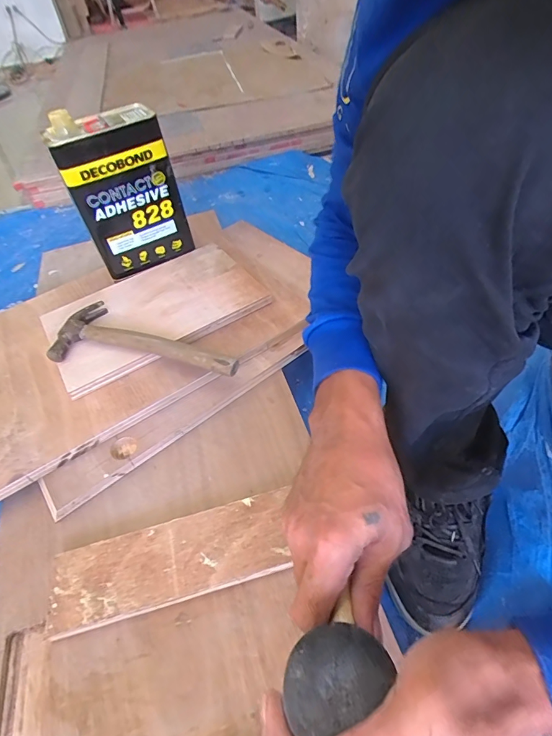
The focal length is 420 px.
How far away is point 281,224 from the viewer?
1.09 metres

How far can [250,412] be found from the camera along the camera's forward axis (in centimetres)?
58.5

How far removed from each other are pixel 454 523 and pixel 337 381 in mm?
268

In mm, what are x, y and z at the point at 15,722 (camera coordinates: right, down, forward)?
(-245, 334, 394)

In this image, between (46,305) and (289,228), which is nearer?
(46,305)

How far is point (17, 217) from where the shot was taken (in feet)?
4.09

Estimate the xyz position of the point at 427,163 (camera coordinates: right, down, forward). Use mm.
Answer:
(59, -79, 163)

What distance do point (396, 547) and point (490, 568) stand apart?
30.9 centimetres

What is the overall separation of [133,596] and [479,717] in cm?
34.6

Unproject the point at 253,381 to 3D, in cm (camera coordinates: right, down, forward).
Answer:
(-3.3, 2.0, 61.2)

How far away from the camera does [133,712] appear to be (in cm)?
37.7

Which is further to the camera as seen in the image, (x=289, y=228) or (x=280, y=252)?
(x=289, y=228)

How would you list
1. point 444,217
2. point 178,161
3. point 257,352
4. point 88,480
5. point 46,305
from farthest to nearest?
point 178,161 → point 46,305 → point 257,352 → point 88,480 → point 444,217

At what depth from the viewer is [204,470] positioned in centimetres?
53.4

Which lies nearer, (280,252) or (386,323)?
(386,323)

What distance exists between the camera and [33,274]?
1.07m

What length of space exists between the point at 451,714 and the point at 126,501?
0.42 m

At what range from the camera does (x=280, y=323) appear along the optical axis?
0.65 metres

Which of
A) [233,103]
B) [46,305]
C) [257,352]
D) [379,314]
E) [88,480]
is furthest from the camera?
[233,103]

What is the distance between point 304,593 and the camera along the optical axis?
254 millimetres

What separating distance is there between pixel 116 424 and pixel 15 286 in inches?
27.65

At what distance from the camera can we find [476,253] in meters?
0.18

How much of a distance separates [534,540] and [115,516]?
19.90 inches
